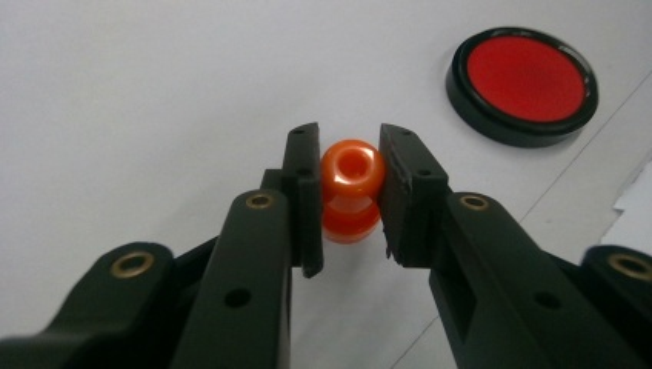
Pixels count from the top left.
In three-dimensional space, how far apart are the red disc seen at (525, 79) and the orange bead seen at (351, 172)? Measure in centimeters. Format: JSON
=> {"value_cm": 11.3}
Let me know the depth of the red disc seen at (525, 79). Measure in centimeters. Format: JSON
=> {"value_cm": 16.0}
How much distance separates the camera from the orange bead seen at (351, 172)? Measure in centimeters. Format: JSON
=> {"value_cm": 10.6}
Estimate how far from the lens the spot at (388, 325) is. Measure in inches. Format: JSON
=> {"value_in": 4.7}
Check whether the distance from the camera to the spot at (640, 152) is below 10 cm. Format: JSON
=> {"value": false}
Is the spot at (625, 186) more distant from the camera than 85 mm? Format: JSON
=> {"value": true}
